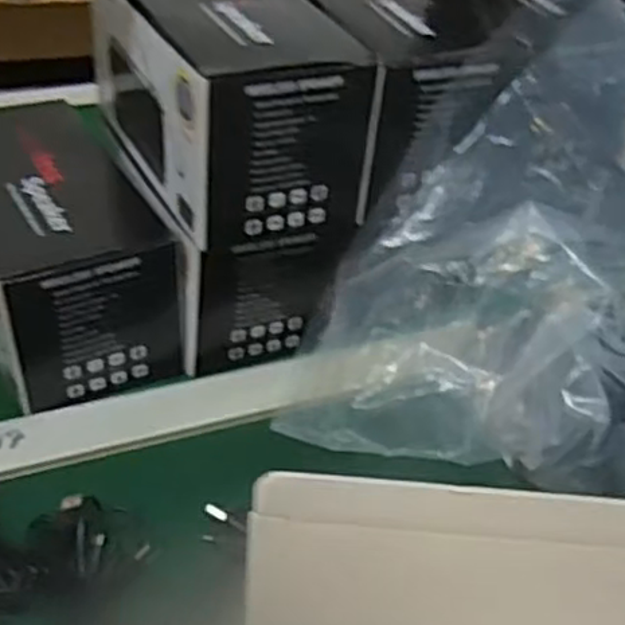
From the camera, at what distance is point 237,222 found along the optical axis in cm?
50.8

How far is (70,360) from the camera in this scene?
522mm

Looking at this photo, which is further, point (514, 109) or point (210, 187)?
point (210, 187)

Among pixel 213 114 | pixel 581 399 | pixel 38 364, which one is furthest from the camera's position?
pixel 38 364

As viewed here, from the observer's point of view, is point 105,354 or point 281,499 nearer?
point 281,499

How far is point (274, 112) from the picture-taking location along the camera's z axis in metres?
0.476

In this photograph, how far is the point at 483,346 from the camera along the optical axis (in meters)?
0.537

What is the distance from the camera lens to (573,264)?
433 mm

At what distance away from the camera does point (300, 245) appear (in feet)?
1.808

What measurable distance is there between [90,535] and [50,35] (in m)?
0.598

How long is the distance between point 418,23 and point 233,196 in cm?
16.0

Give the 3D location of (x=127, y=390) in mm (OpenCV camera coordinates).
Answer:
(-116, 49, 546)

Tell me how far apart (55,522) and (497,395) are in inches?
9.43

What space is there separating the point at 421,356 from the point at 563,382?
0.073 meters

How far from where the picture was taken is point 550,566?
0.261 m

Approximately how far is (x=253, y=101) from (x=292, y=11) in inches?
3.68

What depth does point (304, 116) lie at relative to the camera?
48.3 centimetres

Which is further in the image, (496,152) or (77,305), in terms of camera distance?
(77,305)

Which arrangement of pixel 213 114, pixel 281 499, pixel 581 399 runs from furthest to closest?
pixel 213 114, pixel 581 399, pixel 281 499

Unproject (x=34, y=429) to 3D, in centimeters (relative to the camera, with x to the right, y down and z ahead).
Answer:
(-16.6, 7.0, 52.0)

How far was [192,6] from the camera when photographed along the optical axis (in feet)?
1.671

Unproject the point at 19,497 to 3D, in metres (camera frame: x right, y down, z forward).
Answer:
(-0.157, 0.100, 0.466)

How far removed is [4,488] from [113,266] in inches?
5.36
